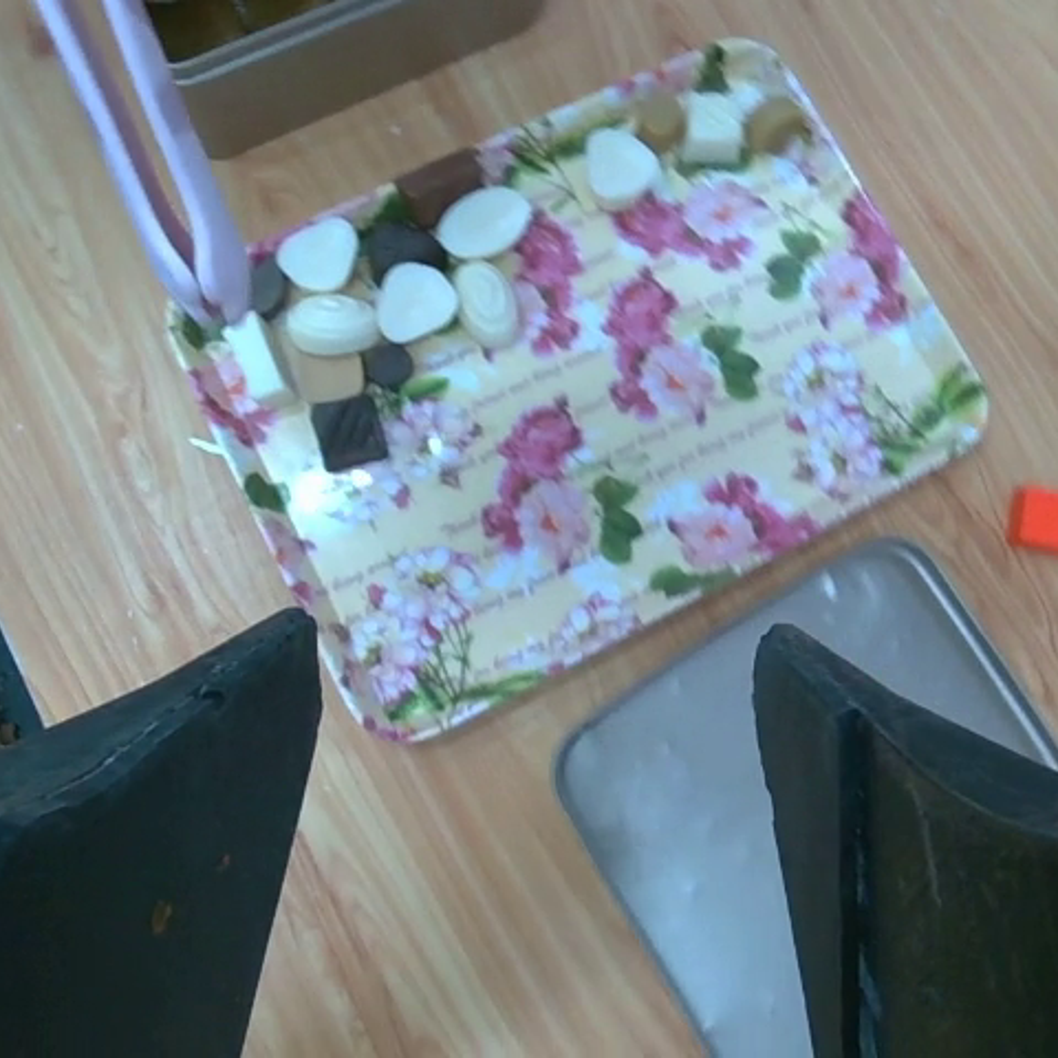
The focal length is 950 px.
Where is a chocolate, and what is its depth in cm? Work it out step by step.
Position in the image: (448, 177)
Endpoints: (409, 205), (482, 169)
Apparent size = sqrt((482 - 409)**2 + (205 - 169)**2) = 81 px
True size ~ 3.4 cm
Depth = focal length * true size / apparent size = 950 * 3.4 / 81 = 39.9 cm
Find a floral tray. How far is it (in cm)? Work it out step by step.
Position in the image: (735, 384)
Endpoints: (271, 544), (880, 216)
Apparent size = sqrt((880 - 271)**2 + (544 - 216)**2) = 692 px
True size ~ 29.8 cm
Depth = focal length * true size / apparent size = 950 * 29.8 / 692 = 40.9 cm
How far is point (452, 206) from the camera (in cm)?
40.1
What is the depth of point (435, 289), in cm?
38.7
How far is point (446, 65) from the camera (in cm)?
43.2
